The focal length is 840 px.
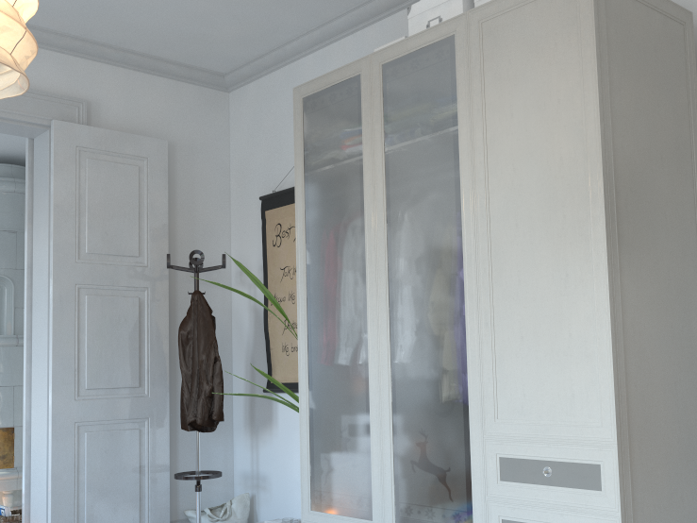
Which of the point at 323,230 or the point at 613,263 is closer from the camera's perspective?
the point at 613,263

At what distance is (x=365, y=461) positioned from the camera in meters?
5.34

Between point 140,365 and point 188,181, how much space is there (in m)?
1.15

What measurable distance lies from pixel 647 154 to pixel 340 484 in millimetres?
3595

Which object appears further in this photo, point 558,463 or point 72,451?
point 72,451

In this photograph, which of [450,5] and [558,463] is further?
[450,5]

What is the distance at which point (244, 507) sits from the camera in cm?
473

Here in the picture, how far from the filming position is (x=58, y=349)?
4.30m

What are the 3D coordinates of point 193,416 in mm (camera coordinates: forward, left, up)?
(4368, 810, -813)

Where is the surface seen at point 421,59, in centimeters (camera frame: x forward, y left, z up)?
(583, -50, 139)

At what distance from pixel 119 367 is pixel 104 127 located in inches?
52.6

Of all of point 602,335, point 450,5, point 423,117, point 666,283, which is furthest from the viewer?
point 423,117

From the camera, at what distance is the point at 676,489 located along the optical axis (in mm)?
2466

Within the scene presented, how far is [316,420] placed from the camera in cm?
583

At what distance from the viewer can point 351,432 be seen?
5.60 meters

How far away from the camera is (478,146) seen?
2.73m

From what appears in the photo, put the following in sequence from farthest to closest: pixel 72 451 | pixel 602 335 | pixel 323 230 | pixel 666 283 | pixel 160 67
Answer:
pixel 323 230
pixel 160 67
pixel 72 451
pixel 666 283
pixel 602 335

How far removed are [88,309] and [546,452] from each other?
281 cm

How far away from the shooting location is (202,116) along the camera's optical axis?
5.15m

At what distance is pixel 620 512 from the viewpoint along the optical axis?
225 cm

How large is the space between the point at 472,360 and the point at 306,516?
42.2 inches

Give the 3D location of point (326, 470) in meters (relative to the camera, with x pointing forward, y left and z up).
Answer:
(5.66, 0.15, -1.43)

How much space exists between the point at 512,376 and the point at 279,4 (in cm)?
247
